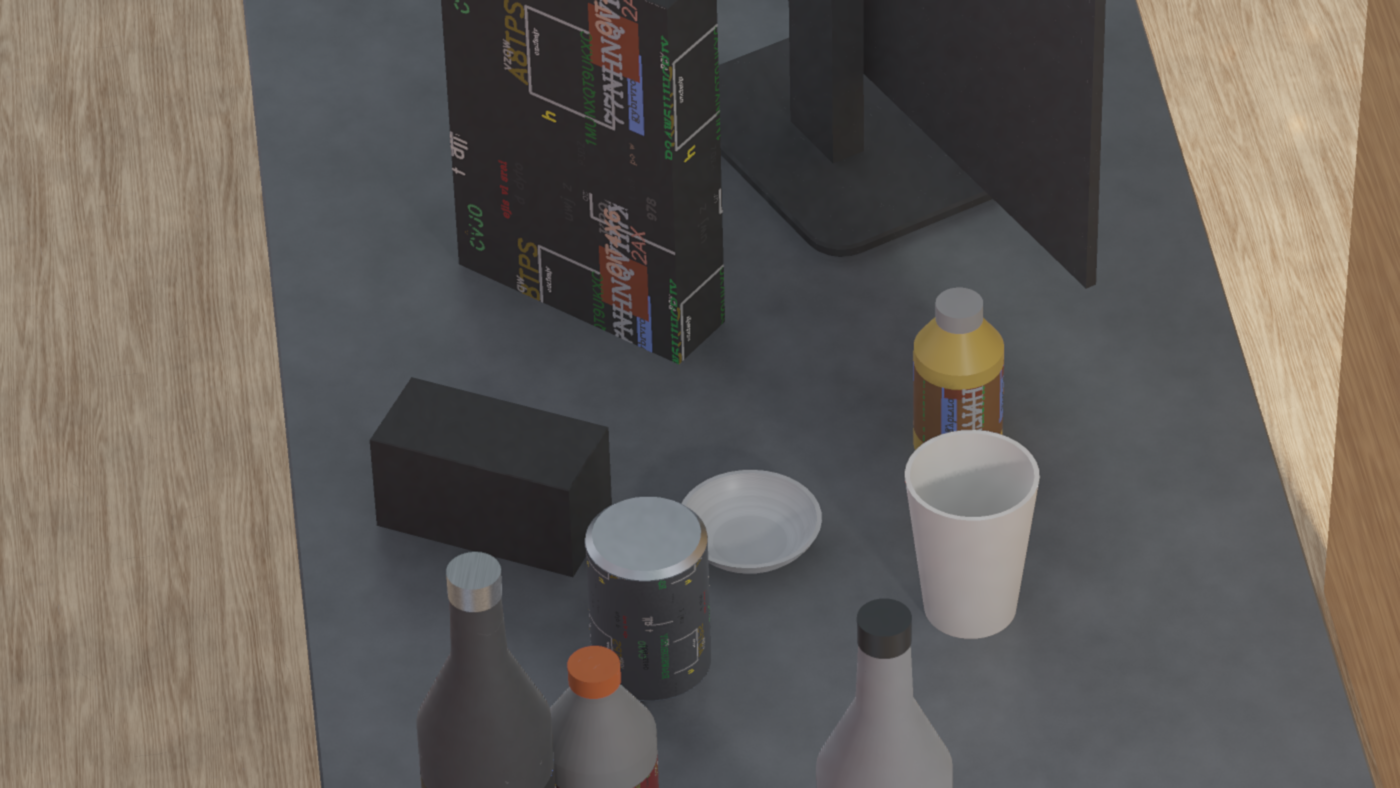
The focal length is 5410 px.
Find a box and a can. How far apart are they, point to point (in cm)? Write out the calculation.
Box: pixel (490, 475), depth ≈ 337.1 cm
Can: pixel (651, 594), depth ≈ 325.3 cm
Offset across the image ≈ 12.3 cm
Depth offset = 337.1 − 325.3 = 11.8 cm
Total distance = √(offset across the image² + depth offset²) = √(12.3² + 11.8²) = 17.0 cm
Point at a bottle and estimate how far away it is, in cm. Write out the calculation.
Location: (957, 370)
Edge pixels: (958, 288), (958, 430)
Size in pixels = 430 − 288 = 142 px
True size ≈ 9.3 cm
Depth = focal length × true size ÷ size in pixels = 5410 × 9.3 ÷ 142 = 354.3 cm
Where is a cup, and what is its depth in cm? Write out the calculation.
Location: (971, 528)
Edge pixels: (965, 430), (994, 633)
Size in pixels = √((994 − 965)² + (633 − 430)²) = 205 px
True size ≈ 12.8 cm
Depth = focal length × true size ÷ size in pixels = 5410 × 12.8 ÷ 205 = 337.8 cm
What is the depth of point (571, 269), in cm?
356.3
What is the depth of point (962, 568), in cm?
330.5
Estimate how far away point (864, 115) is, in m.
3.729
